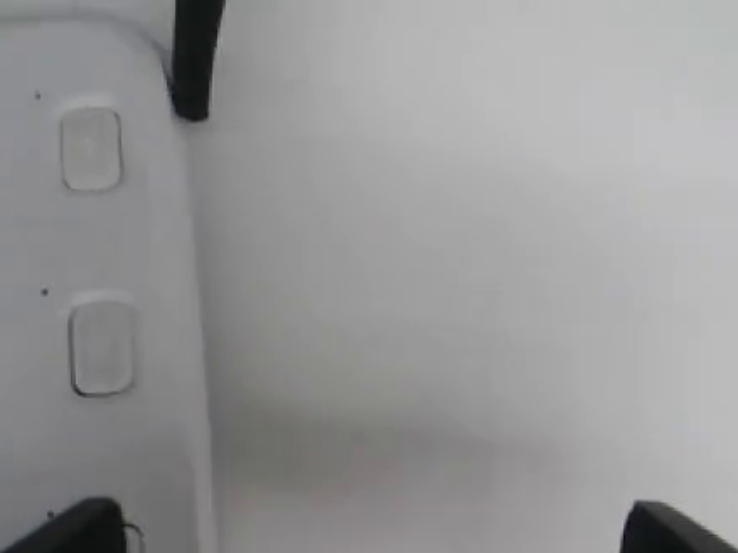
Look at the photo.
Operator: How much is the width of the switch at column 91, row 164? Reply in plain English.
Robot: Somewhere near 12 millimeters.
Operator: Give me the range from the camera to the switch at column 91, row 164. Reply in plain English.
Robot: The camera is 168 millimeters from the switch at column 91, row 164.
